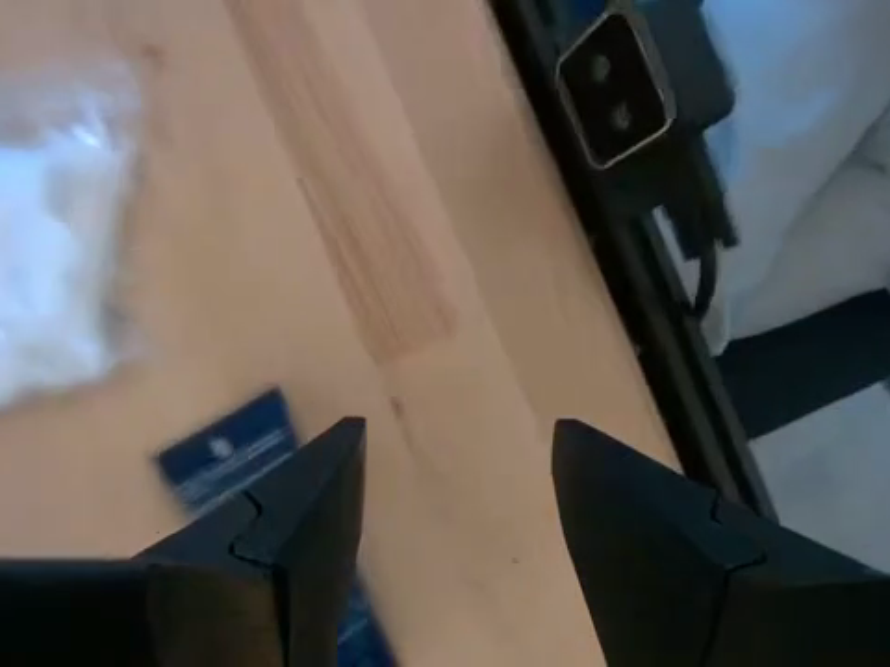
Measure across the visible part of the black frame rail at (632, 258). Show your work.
Actual span: about 2.4 cm
Edges: (601, 272), (662, 246)
Apparent span = sqrt((662 - 601)^2 + (272 - 246)^2) = 66 px
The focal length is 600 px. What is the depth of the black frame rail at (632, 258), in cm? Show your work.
Depth = focal length * actual span / apparent span = 600 * 2.4 / 66 = 21.8 cm
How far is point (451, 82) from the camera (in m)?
0.225
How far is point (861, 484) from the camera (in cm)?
99.2
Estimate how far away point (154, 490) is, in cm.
19.4
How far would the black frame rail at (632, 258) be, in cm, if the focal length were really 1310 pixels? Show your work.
Depth = focal length * actual span / apparent span = 1310 * 2.4 / 66 = 47.6 cm
